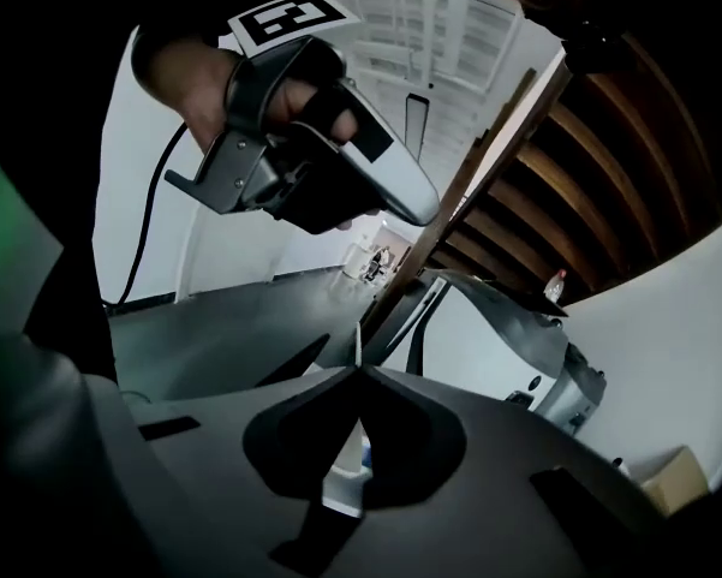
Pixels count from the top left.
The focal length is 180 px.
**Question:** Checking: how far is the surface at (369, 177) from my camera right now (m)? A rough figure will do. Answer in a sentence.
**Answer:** Looking through the camera, the surface at (369, 177) is about 0.1 metres away.

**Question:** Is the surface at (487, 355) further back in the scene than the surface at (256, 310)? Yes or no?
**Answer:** No.

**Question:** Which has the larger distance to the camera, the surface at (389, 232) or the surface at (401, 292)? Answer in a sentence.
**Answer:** From the camera's viewpoint, the farther of the surface at (389, 232) and the surface at (401, 292) is the surface at (389, 232).

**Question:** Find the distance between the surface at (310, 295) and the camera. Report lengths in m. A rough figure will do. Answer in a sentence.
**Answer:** From where the picture was taken, the surface at (310, 295) is about 2.4 metres away.

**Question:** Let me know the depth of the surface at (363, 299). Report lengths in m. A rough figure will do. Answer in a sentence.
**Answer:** The estimated depth of the surface at (363, 299) from the camera is 3.5 metres.

